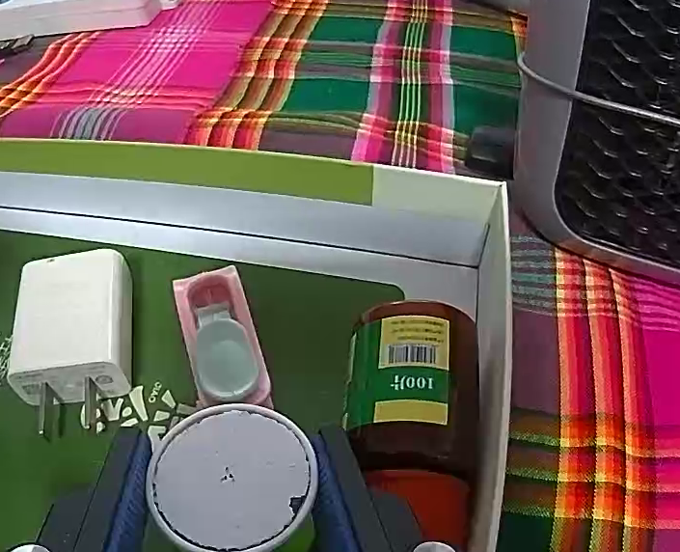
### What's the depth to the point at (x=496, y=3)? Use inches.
About 12.8 inches from the camera.

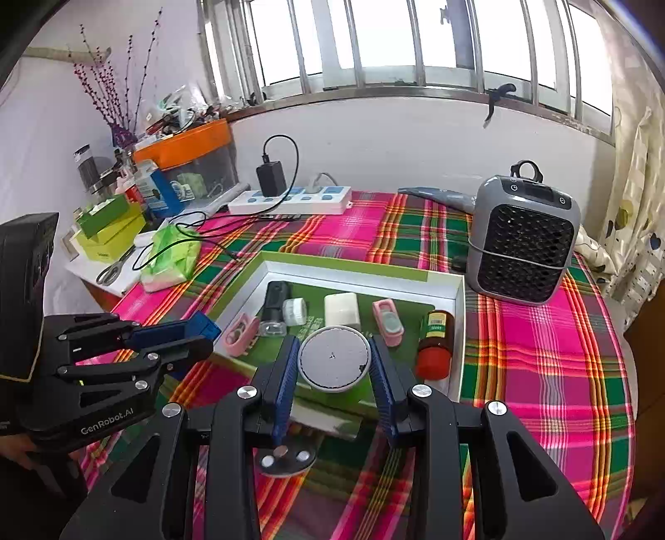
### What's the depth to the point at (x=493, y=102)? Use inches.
About 14.3 inches from the camera.

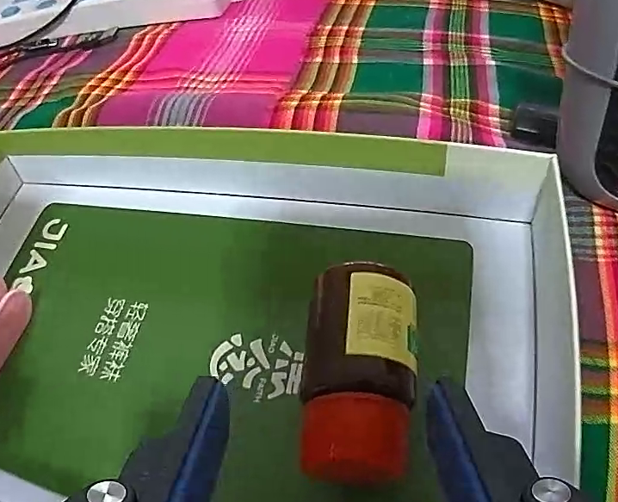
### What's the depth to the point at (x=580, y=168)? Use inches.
About 7.0 inches from the camera.

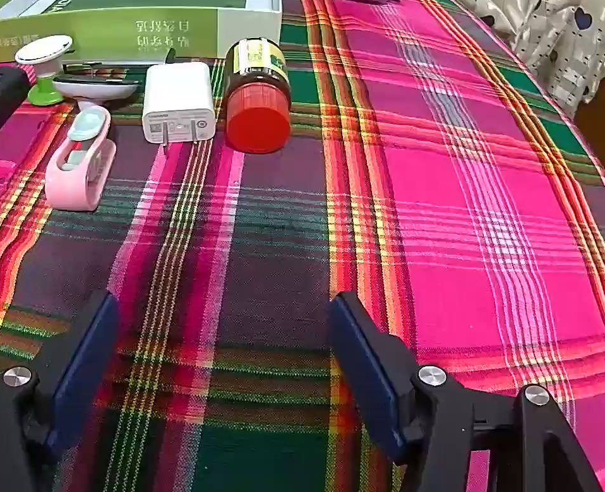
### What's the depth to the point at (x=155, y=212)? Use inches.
About 5.6 inches from the camera.

